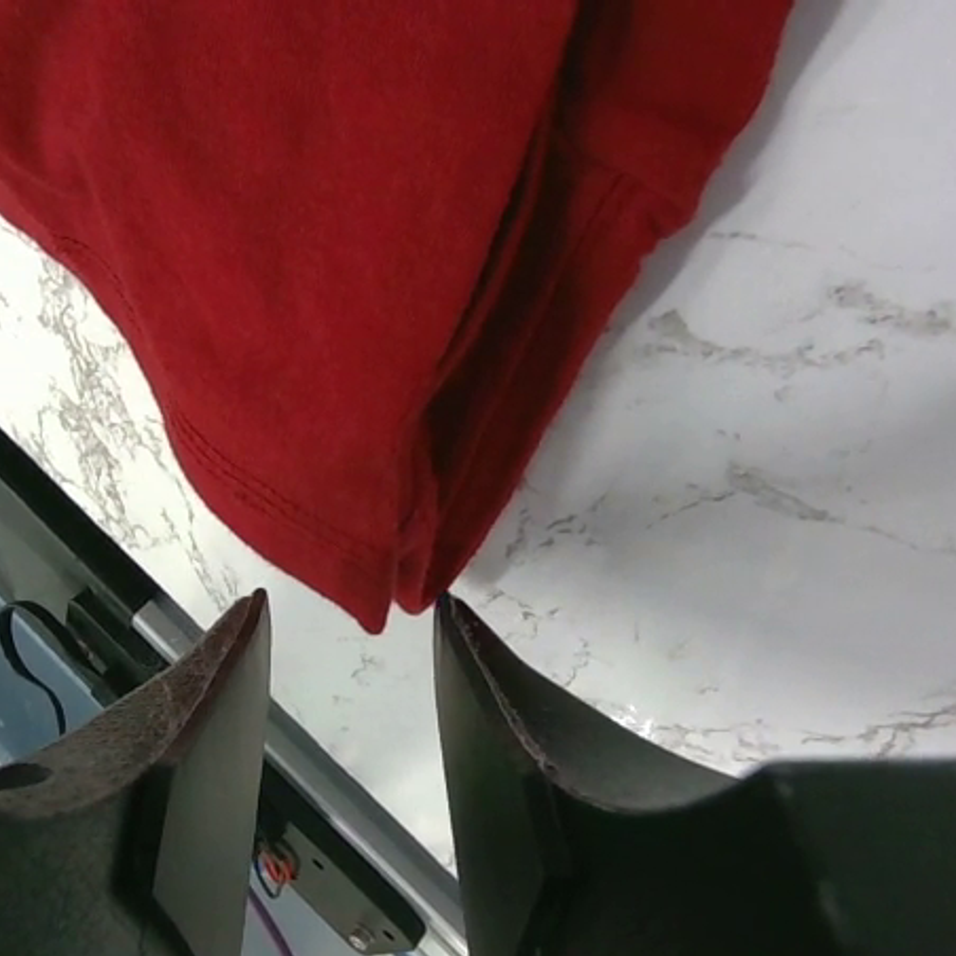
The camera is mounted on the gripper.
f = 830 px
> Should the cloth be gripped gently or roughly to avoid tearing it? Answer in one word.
Gently
> Estimate depth: the hem near [373, 603]. [centimeters] Round it. Just the number.
15
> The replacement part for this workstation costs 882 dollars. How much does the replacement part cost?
882 dollars
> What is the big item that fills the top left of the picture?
A piece of red fabric
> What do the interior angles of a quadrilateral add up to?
The interior angles of a quadrilateral add up to 360 degrees.
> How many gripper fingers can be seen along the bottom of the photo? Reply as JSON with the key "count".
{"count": 2}
